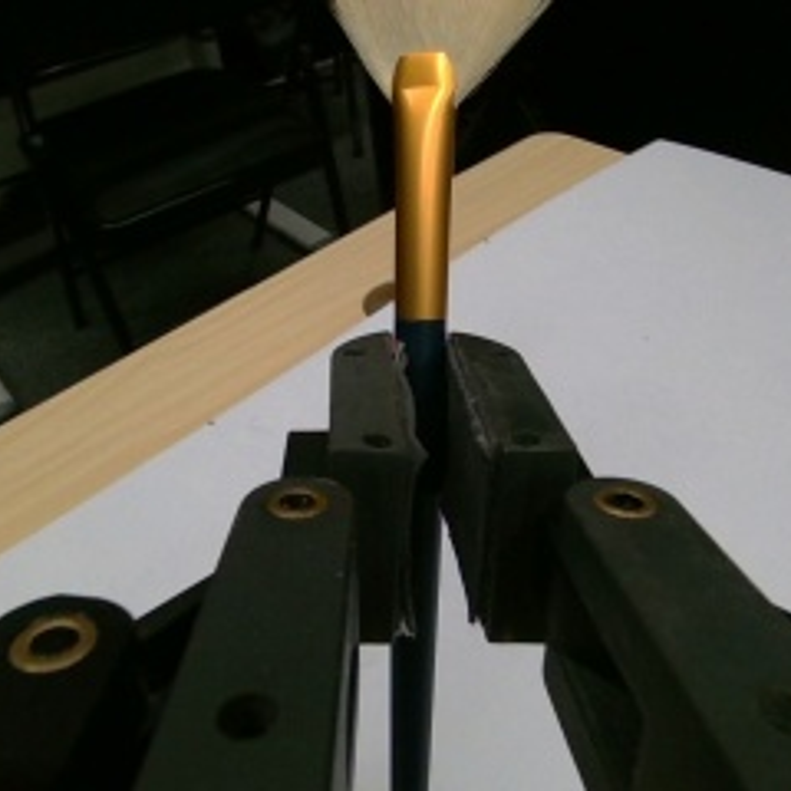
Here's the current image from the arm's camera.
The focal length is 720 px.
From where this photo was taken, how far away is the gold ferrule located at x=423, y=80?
93 mm
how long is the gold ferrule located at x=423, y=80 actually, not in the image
35 mm
